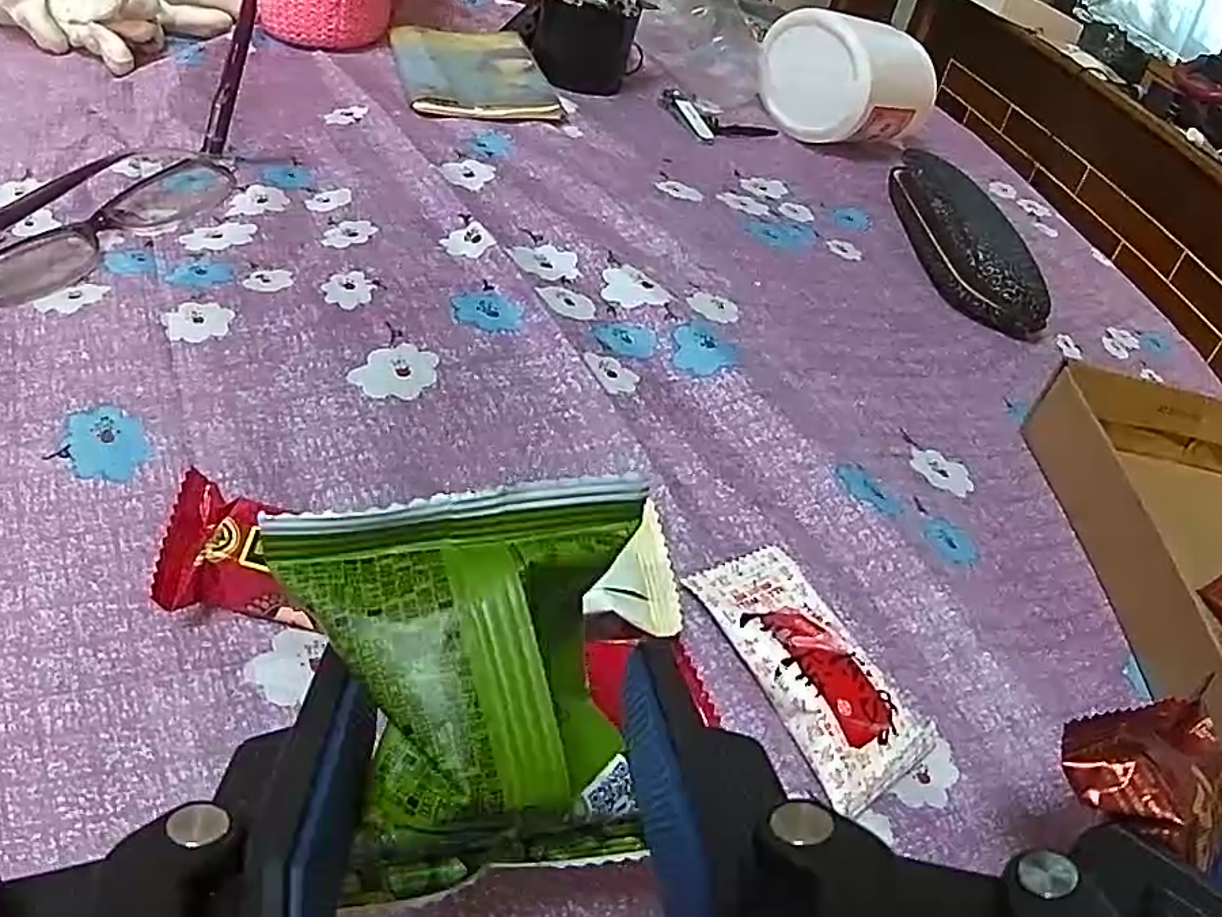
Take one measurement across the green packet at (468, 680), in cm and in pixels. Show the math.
Actual size ~ 4.8 cm
Edge pixels: (448, 495), (488, 850)
Size in the image = sqrt((488 - 448)**2 + (850 - 495)**2) = 357 px
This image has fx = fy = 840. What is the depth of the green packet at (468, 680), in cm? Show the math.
Distance = focal length * actual size / size in the image = 840 * 4.8 / 357 = 11.3 cm
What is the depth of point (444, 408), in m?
0.237
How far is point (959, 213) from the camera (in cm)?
36.8
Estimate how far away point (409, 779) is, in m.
0.099
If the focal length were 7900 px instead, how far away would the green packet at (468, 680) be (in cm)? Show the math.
Distance = focal length * actual size / size in the image = 7900 * 4.8 / 357 = 106.2 cm
